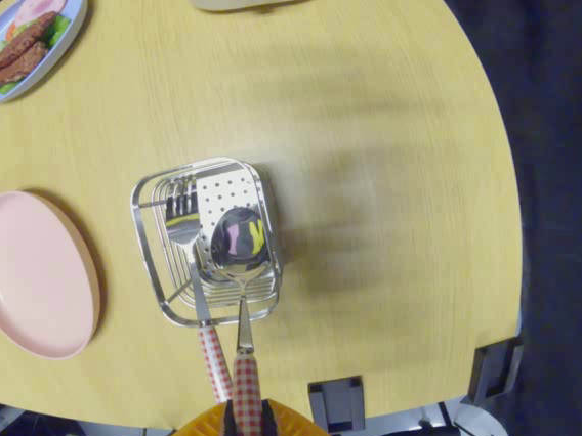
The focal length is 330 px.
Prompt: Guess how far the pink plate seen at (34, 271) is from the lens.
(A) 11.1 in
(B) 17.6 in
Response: A

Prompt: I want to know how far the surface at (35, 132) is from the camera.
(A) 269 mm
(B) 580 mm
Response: A

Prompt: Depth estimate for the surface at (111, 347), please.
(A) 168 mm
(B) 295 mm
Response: B

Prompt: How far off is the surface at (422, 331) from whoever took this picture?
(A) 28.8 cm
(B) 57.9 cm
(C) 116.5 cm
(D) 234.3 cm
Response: A

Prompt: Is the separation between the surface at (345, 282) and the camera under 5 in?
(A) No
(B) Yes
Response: A

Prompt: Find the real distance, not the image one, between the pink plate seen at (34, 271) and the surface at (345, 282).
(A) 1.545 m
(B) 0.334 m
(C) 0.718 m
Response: B

